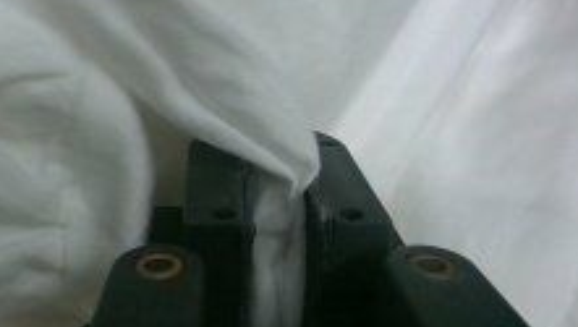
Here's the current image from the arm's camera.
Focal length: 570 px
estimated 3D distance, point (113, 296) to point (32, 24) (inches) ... 2.6
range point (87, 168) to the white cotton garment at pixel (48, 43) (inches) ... 1.0
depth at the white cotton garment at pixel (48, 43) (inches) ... 4.1
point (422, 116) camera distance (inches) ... 5.6
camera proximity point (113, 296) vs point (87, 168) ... point (113, 296)
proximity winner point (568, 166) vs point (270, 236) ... point (270, 236)
